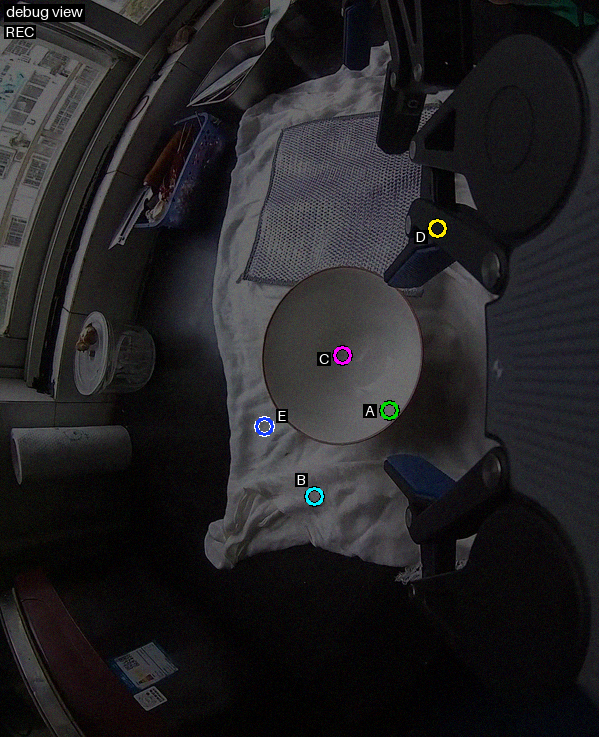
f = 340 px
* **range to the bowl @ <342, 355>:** 259 mm
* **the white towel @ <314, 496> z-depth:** 269 mm
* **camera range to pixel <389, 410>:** 215 mm
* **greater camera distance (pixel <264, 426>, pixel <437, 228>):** pixel <264, 426>
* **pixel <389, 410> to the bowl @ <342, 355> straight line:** 63 mm
